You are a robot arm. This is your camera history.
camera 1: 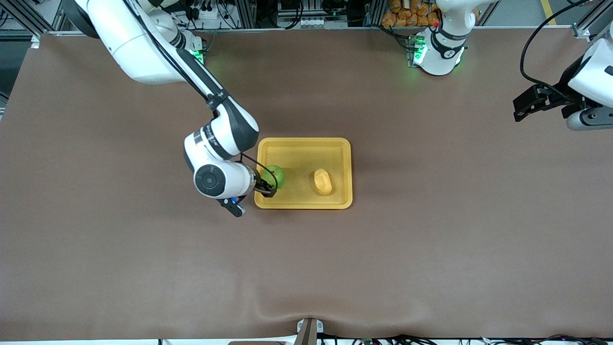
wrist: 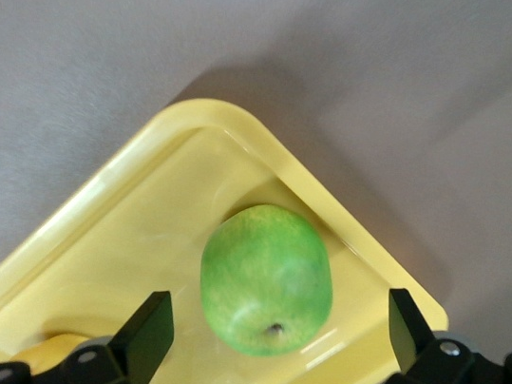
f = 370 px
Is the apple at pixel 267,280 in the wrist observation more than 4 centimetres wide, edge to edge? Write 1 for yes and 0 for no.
1
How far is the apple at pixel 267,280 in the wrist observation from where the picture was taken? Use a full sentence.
Seen from the camera, the apple at pixel 267,280 in the wrist observation lies at a depth of 18.5 centimetres.
